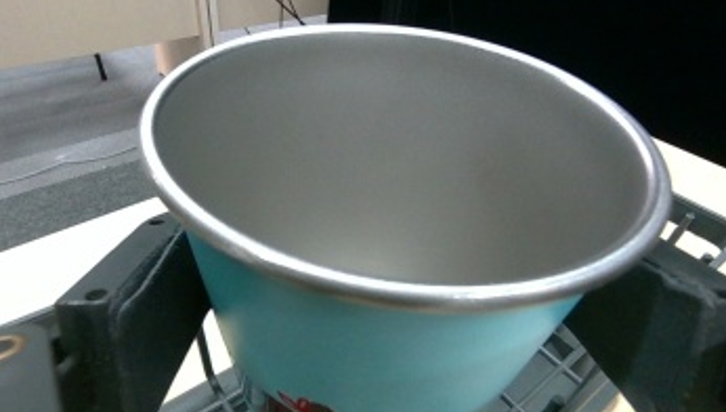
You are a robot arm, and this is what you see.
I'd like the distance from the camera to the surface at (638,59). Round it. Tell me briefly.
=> The surface at (638,59) lies at roughly 88cm from the camera.
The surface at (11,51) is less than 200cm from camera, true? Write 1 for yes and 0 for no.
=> 1
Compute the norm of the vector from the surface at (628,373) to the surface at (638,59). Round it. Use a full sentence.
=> The distance separating the surface at (628,373) and the surface at (638,59) is roughly 98cm.
